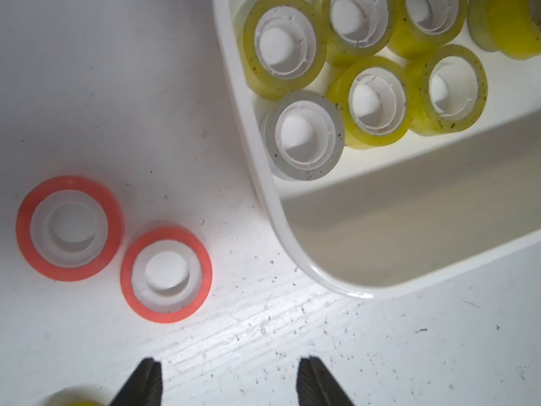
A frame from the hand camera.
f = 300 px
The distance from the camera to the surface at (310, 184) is 188 millimeters.
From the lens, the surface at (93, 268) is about 151 millimeters away.
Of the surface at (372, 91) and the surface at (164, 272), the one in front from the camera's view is the surface at (164, 272).
